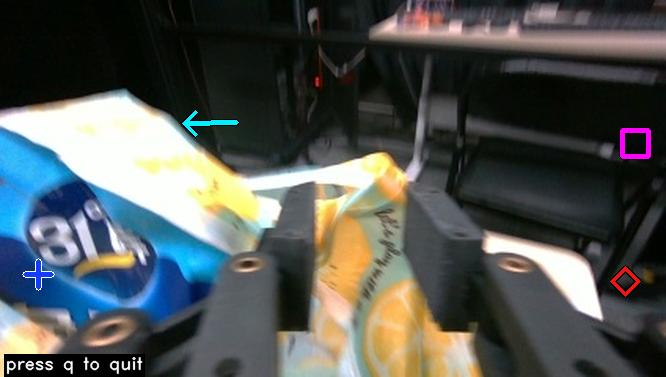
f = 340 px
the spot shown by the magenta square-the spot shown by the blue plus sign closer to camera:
the spot shown by the blue plus sign
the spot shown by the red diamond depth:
1067 millimetres
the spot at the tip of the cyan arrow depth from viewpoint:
1521 millimetres
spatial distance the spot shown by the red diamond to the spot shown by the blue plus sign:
1421 millimetres
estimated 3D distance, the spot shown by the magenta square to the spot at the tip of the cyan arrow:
1539 millimetres
